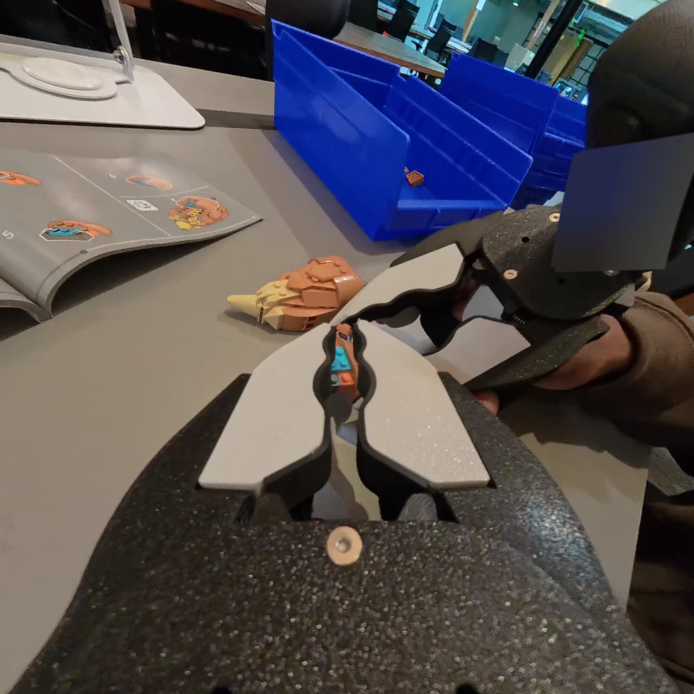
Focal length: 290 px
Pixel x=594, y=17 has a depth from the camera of 446.9 centimeters.
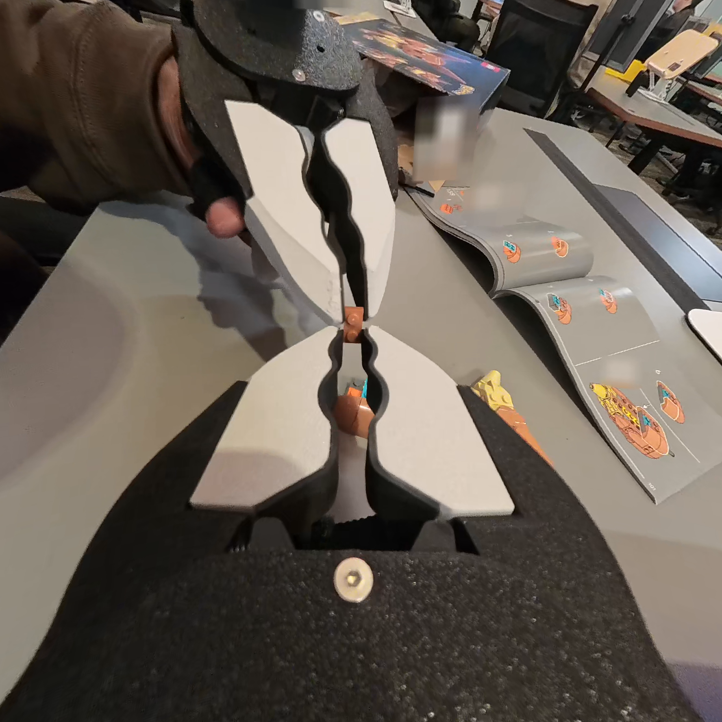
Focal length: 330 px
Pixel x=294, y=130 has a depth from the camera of 13.0 centimeters.
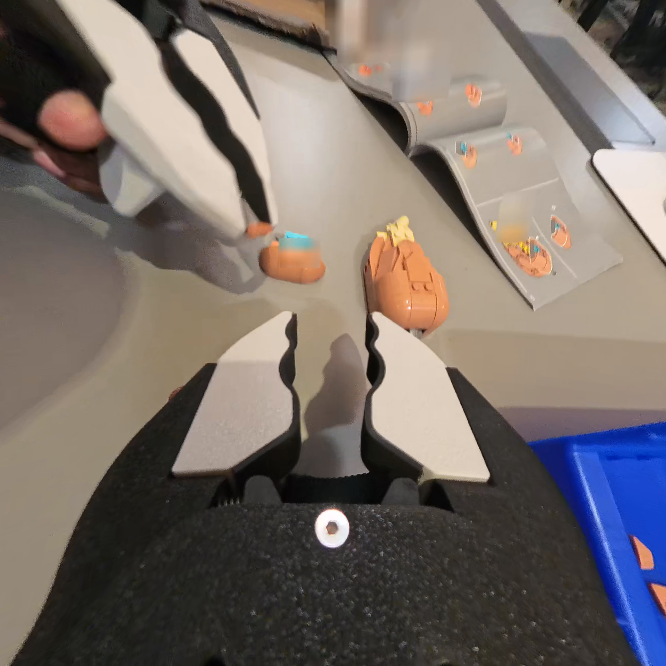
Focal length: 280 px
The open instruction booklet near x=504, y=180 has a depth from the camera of 25.0 centimeters.
